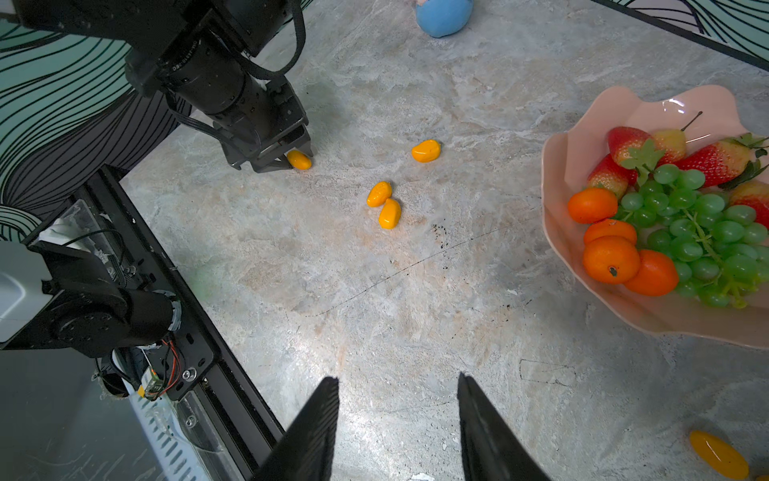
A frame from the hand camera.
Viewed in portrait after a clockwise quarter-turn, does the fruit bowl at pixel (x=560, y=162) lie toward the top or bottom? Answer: bottom
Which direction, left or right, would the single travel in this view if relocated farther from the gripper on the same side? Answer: right
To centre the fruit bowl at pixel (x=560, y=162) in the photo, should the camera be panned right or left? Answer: right
